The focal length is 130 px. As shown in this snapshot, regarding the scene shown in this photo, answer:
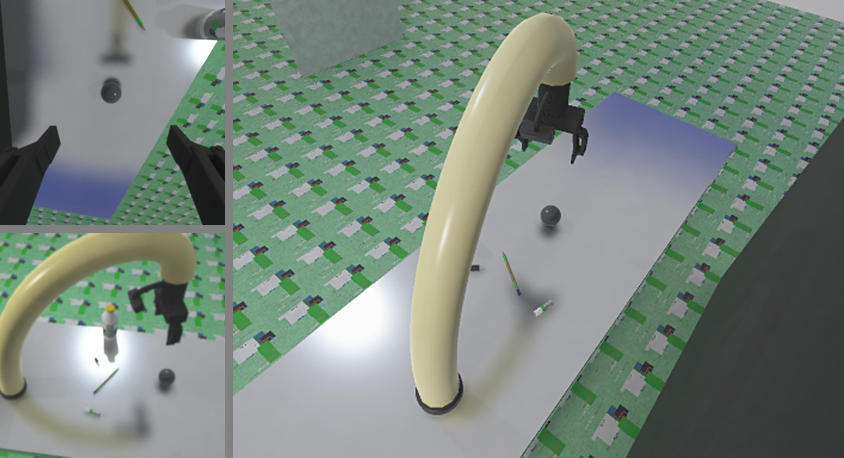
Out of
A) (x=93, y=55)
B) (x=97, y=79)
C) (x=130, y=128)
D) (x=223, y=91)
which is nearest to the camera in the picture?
(x=93, y=55)

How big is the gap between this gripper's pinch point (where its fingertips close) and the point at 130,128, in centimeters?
32.4

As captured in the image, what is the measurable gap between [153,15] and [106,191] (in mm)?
671

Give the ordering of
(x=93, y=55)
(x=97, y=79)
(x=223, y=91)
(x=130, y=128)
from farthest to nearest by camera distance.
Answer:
(x=223, y=91) → (x=130, y=128) → (x=97, y=79) → (x=93, y=55)

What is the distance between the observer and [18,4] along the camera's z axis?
29.4 centimetres

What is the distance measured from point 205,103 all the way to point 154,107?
92.6cm

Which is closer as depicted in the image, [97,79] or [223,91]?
[97,79]

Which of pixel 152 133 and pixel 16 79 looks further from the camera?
pixel 152 133

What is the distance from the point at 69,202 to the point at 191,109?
109.4 centimetres

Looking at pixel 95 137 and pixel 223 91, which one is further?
pixel 223 91

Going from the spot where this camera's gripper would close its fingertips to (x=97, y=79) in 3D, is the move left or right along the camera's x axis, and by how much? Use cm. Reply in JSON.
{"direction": "left", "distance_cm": 4.4}

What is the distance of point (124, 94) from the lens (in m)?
0.389

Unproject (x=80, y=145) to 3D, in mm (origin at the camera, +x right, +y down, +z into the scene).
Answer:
(-115, 123, 486)

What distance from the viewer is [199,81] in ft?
3.295

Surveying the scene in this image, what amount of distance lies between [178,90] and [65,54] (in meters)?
0.320

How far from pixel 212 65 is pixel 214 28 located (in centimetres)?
87.1

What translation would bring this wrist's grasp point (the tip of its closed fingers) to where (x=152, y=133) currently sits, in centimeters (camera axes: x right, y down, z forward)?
(13.5, 5.2, 32.5)

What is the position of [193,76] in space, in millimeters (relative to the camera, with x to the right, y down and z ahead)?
(218, -96, 359)

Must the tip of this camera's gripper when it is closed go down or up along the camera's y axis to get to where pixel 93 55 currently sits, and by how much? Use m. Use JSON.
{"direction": "up", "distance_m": 0.168}

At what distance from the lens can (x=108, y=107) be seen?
1.342 ft

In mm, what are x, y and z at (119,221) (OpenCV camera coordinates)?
(115, 1689, 2053)

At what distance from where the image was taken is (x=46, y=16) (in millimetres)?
303

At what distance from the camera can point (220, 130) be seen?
3.966ft

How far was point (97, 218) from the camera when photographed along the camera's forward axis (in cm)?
202.5

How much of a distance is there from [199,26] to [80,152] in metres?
0.511

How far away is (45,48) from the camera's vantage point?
0.336 m

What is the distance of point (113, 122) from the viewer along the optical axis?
1.425ft
